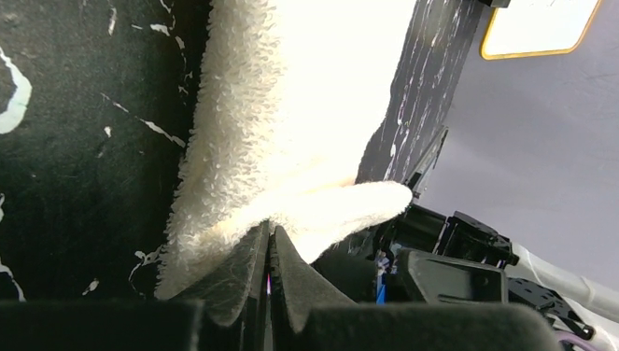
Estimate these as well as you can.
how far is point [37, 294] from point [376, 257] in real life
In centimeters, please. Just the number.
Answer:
46.7
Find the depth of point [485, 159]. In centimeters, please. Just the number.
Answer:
78.5
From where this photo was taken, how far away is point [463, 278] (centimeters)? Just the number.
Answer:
25.6
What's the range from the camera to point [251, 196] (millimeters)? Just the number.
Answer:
130
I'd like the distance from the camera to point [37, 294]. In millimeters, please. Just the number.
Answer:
79
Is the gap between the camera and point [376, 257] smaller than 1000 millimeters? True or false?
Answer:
True
